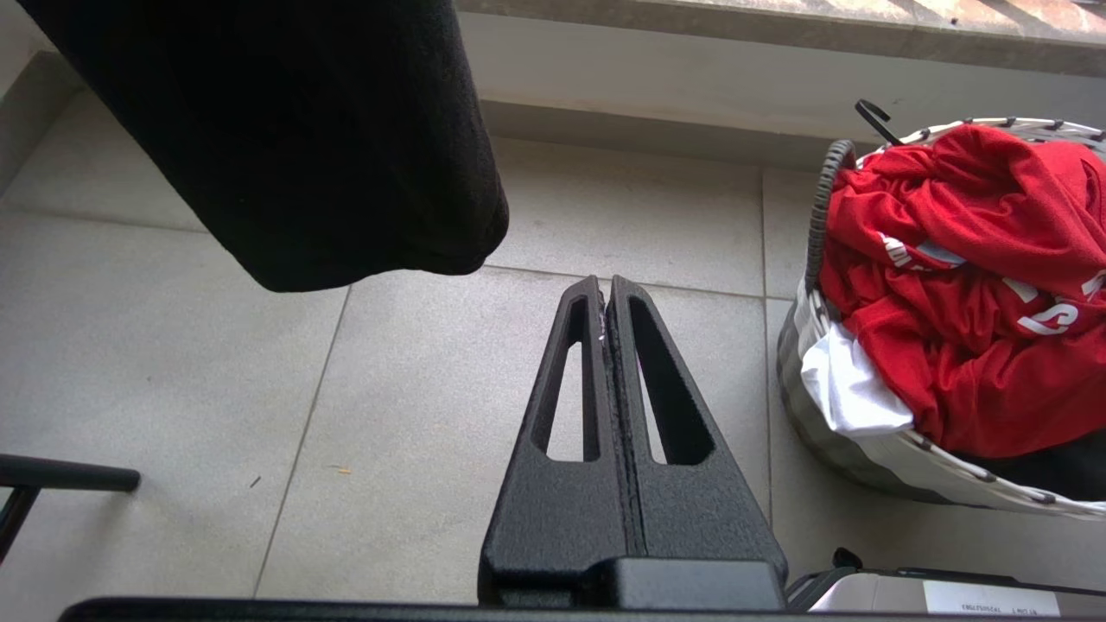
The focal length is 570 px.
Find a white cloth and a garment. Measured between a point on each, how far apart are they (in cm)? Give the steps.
White cloth: at (866, 411), depth ≈ 39.1 cm
Garment: at (965, 266), depth ≈ 37.5 cm
Offset across the image ≈ 11.6 cm
Depth offset = 39.1 - 37.5 = 1.6 cm
Straight-line distance = √(offset across the image² + depth offset²) = √(11.6² + 1.6²) = 11.7 cm
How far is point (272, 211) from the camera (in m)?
0.193
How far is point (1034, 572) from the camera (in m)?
0.657
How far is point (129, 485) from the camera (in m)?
0.672
